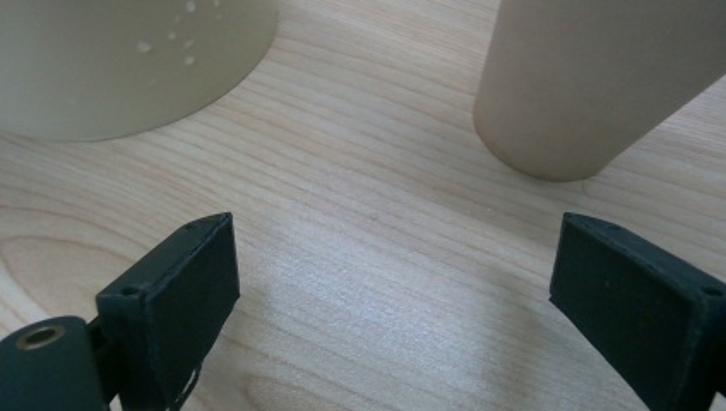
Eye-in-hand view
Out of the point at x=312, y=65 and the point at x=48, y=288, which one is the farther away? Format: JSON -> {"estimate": "point at x=312, y=65"}
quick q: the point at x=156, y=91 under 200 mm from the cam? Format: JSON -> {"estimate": true}
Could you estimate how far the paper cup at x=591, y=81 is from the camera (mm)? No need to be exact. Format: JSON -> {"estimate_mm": 91}
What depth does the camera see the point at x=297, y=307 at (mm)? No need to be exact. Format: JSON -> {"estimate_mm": 109}
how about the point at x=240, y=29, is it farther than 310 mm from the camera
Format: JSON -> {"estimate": false}
